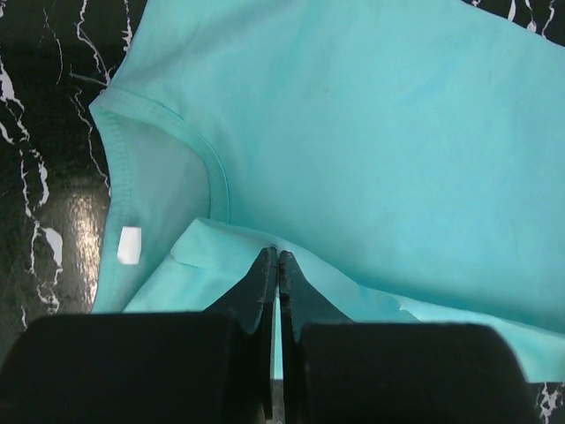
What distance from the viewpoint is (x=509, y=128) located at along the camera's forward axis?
1.063 feet

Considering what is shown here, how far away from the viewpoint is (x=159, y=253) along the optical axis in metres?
0.25

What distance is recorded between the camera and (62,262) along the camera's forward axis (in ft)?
0.76

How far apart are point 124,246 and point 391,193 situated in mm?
215

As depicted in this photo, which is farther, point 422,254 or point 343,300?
point 422,254

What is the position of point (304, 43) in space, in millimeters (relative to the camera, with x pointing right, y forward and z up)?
(15, 250, 125)

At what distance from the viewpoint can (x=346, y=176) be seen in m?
0.28

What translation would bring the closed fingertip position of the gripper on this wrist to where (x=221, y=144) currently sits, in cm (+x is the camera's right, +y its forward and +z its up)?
(-4.3, 9.8, 7.0)

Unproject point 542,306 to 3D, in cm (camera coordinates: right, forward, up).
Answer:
(29.7, 39.0, -10.4)

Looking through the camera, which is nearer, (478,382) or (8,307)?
(478,382)

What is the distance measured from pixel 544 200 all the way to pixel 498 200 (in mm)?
64

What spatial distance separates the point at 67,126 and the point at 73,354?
9.08 inches

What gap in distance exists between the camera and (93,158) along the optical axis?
225 millimetres

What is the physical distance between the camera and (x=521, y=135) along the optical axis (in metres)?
0.33

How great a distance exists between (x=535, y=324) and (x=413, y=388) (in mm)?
472

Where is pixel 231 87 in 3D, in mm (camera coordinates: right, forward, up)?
(-37, 242, 90)

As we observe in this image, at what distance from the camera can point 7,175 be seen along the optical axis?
21.2cm

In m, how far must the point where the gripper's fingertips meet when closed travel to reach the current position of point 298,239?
0.13

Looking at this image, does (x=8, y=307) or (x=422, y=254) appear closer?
(x=8, y=307)

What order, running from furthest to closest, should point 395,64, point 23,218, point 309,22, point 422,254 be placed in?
point 422,254 > point 395,64 > point 309,22 > point 23,218

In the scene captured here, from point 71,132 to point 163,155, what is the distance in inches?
2.27

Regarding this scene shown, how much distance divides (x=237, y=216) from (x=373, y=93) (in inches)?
5.76

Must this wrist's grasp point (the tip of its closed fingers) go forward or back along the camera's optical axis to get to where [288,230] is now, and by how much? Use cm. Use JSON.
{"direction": "forward", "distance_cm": 12.8}

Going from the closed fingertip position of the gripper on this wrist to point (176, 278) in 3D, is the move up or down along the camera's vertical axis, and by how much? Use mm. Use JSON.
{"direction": "down", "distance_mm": 24}

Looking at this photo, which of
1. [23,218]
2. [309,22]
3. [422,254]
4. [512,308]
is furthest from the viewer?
[512,308]

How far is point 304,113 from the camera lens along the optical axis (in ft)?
0.86

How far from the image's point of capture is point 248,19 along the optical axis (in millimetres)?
236
